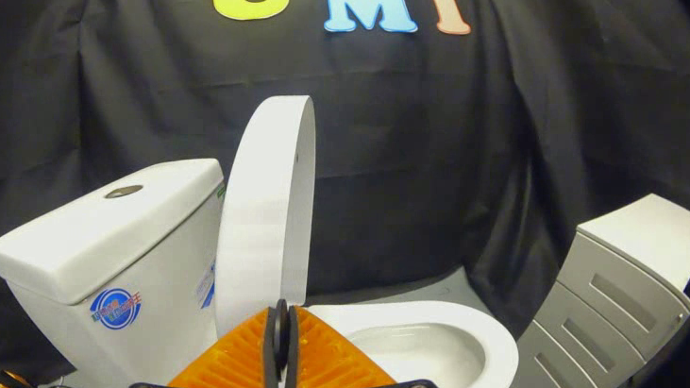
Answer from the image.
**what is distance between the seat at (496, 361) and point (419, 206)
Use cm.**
93.8 centimeters.

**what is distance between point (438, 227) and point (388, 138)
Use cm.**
53.1 centimeters.

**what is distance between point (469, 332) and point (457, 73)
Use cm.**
112.5 centimeters.

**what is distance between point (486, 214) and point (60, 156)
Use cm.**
181.2 centimeters.

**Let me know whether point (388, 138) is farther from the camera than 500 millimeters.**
Yep.

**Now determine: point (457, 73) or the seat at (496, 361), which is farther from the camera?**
Point (457, 73).

